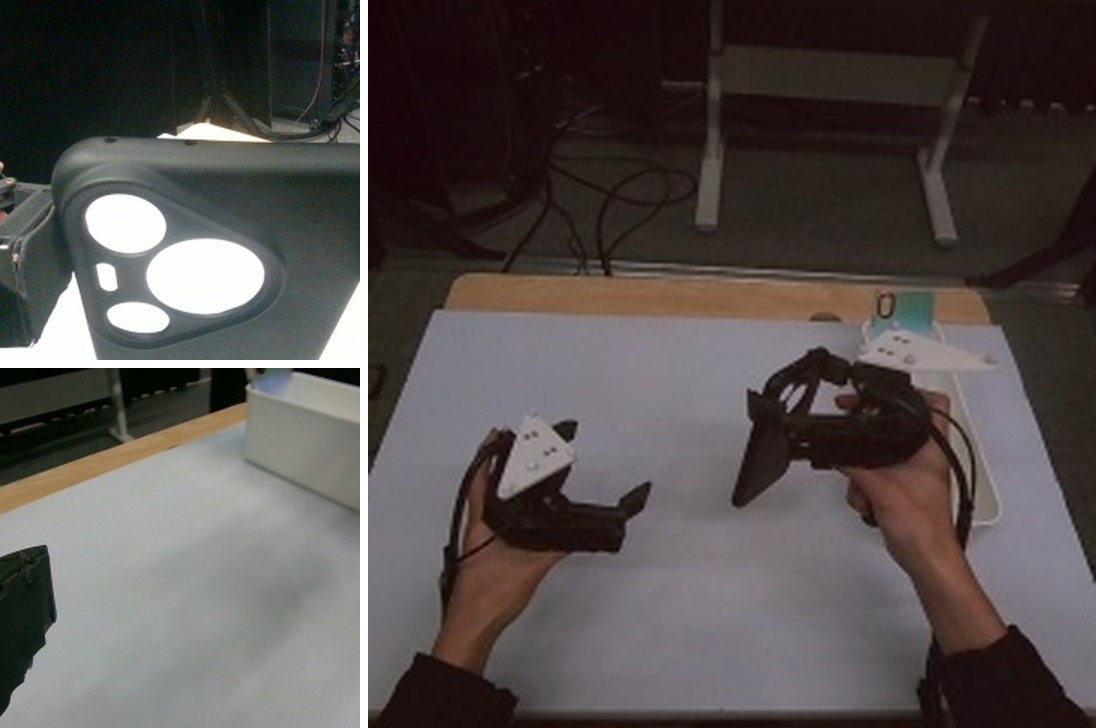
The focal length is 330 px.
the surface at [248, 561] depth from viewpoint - 30.9 cm
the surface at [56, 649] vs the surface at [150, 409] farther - the surface at [150, 409]
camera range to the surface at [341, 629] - 25.3 cm
